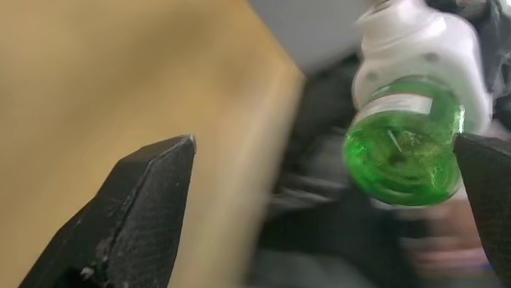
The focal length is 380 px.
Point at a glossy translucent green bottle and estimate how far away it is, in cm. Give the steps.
Pixel: (400, 159)
Opposite edges: (399, 204), (407, 77)
Apparent size = √((407 - 399)² + (204 - 77)²) = 127 px
Real size ≈ 4.8 cm
Depth = focal length × real size / apparent size = 380 × 4.8 / 127 = 14.4 cm
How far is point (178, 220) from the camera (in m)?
0.085
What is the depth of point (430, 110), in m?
0.130
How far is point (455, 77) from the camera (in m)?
0.144
